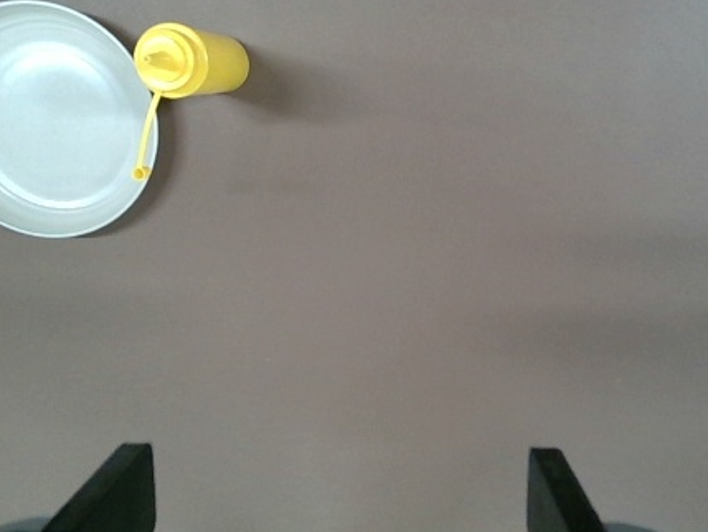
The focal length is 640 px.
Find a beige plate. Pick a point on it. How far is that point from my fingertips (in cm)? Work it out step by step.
Where the fingertips would meet: pixel (346, 462), depth ≈ 16.4 cm
Beige plate: pixel (30, 119), depth ≈ 55.4 cm
Forward = object depth − fingertip depth = 55.4 − 16.4 = 39.0 cm
Right of the fingertips ≈ -30.2 cm
Down from the fingertips ≈ -15.5 cm
Straight-line distance = √(forward² + right² + down²) = √(39.0² + (-30.2)² + (-15.5)²) = 51.7 cm
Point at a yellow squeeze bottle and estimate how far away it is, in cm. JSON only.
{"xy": [190, 58], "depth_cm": 40.1}
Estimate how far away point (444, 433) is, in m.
0.620
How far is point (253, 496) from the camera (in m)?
0.641
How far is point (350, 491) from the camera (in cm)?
63.8
